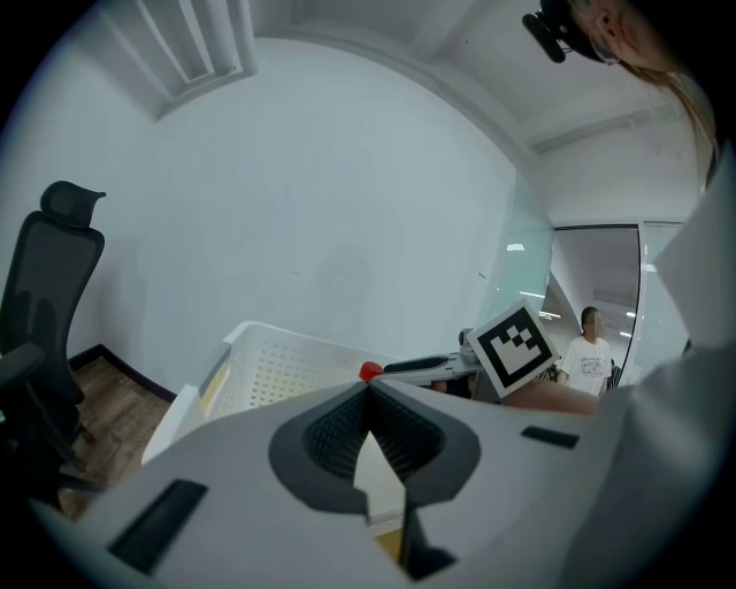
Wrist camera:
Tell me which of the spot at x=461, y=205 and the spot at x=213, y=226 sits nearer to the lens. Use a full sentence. Comparing the spot at x=461, y=205 and the spot at x=213, y=226, the smaller distance from the camera belongs to the spot at x=213, y=226.
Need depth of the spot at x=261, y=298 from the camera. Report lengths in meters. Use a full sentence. The depth of the spot at x=261, y=298 is 0.689 meters.
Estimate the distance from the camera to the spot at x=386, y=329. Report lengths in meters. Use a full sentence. In this image, the depth of the spot at x=386, y=329 is roughly 0.884 meters.
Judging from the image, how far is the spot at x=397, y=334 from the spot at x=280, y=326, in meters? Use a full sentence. The straight-line distance between the spot at x=397, y=334 and the spot at x=280, y=326 is 0.586 meters.
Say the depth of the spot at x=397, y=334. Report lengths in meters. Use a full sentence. The spot at x=397, y=334 appears at a camera distance of 0.906 meters.
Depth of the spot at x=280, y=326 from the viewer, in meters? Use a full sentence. From the viewpoint of this photo, the spot at x=280, y=326 is 0.725 meters away.
